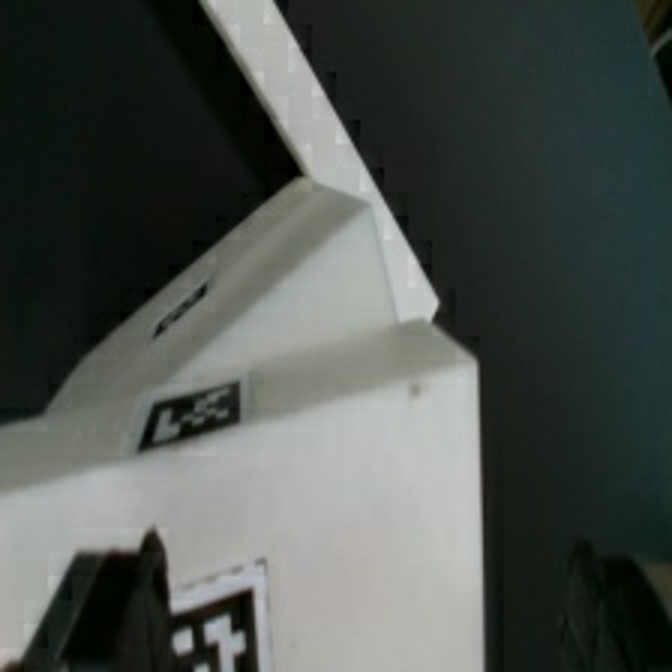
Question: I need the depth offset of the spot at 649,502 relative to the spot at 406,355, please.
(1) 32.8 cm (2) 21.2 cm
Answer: 2

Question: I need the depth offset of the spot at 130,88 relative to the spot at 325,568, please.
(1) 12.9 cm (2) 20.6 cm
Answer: 1

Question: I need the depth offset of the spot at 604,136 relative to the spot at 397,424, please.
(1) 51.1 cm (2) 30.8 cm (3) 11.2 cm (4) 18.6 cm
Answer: 4

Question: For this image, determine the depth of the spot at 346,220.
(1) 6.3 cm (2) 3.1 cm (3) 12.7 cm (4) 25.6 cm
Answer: 3

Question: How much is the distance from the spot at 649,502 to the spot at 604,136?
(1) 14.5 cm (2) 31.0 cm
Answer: 1

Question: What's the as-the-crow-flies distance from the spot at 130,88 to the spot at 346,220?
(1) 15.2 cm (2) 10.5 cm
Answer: 1

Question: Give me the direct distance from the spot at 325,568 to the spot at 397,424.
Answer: 2.3 cm.

